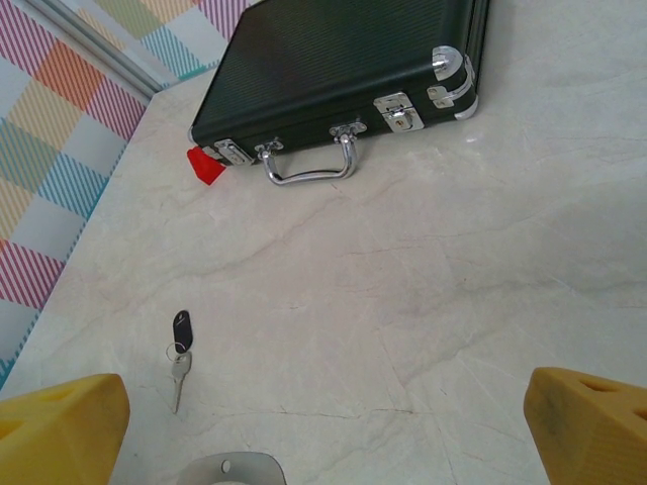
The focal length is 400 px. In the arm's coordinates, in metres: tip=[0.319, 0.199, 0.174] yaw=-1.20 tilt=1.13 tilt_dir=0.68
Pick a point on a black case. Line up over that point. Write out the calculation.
Black case: pixel (344, 70)
Going straight down, the gripper lands at: (492, 452)
Offset right in the picture ≈ -0.034 m
Offset up in the picture ≈ 0.268 m
Picture right, in the arm's axes = (cos(yaw), sin(yaw)) = (cos(-1.20), sin(-1.20)) = (0.362, -0.932)
Picture up, in the arm's axes = (-sin(yaw), cos(yaw)) = (0.932, 0.362)
Move = offset right * picture right + offset up * picture up = -0.034 * (0.362, -0.932) + 0.268 * (0.932, 0.362) = (0.237, 0.129) m
Target = tip + move = (0.319, 0.199) + (0.237, 0.129) = (0.556, 0.328) m
Distance to move = sqrt(0.237^2 + 0.129^2) = 0.270 m
Lined up already (within 0.02 m)? 0.270 >= 0.02, so no
